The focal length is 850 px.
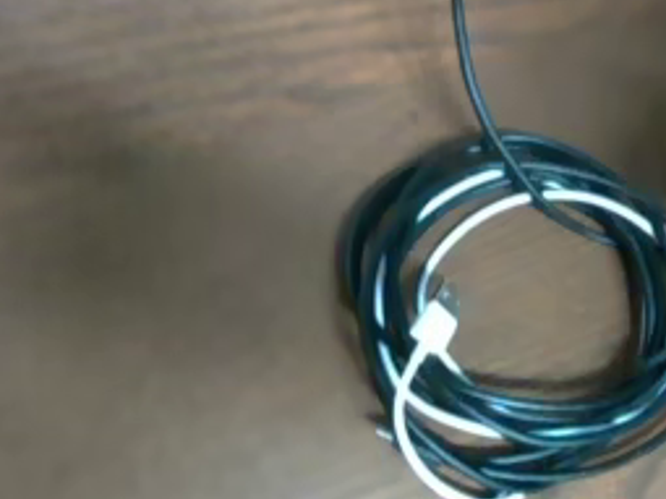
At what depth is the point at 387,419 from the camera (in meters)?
0.324

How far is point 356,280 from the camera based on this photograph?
33.8cm

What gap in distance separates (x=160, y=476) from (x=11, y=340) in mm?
72

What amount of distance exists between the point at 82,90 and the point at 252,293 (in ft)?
0.350

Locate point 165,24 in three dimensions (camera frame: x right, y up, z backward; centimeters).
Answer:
(-6.7, 9.3, -37.4)

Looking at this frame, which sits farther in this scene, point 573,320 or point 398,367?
point 573,320

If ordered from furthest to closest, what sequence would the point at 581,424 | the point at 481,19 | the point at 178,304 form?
the point at 481,19
the point at 178,304
the point at 581,424

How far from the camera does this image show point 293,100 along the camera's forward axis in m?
0.368

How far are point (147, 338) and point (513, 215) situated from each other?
6.17 inches

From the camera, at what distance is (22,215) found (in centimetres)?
34.0

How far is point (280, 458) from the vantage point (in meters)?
0.317

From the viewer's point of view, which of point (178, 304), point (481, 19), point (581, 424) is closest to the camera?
point (581, 424)

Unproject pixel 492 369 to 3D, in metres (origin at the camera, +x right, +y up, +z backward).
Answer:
(0.065, -0.049, -0.336)

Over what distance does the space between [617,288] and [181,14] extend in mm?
218

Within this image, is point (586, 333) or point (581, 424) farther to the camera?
point (586, 333)

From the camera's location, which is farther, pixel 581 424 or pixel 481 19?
pixel 481 19

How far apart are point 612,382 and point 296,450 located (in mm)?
132

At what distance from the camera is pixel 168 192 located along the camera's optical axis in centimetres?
34.9

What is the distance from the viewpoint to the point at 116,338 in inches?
12.88

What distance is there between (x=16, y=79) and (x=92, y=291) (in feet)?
0.302

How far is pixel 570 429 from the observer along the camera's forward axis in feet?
1.014

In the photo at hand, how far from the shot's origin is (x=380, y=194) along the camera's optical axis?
0.355 m

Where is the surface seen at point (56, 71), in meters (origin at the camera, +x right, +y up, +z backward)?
(-0.107, 0.069, -0.361)
